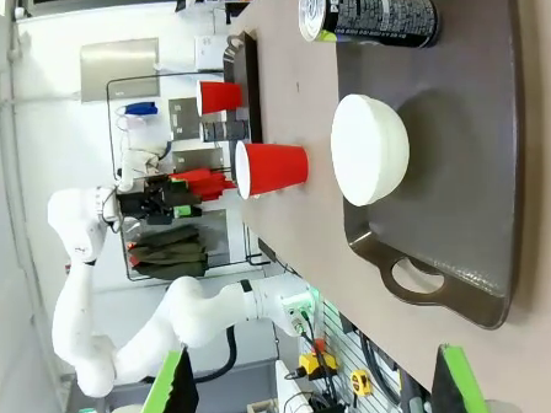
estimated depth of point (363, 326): 60 centimeters
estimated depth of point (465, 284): 37 centimeters
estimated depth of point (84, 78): 408 centimeters
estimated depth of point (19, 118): 397 centimeters
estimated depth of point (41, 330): 429 centimeters
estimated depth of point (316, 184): 72 centimeters
